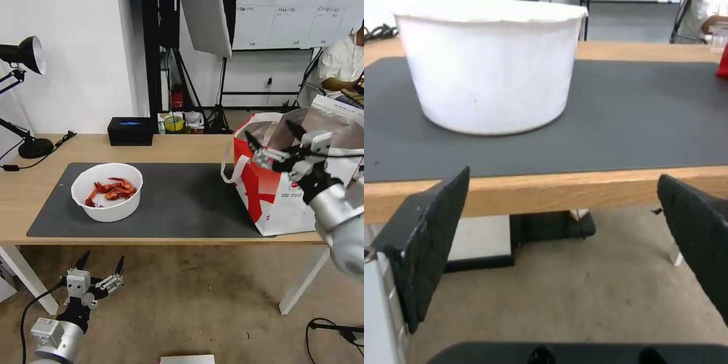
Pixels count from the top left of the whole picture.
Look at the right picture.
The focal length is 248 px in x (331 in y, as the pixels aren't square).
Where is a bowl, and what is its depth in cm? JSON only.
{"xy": [491, 66], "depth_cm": 23.1}
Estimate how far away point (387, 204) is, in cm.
20.9
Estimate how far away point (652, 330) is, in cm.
94.9
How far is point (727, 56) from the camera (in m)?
0.497
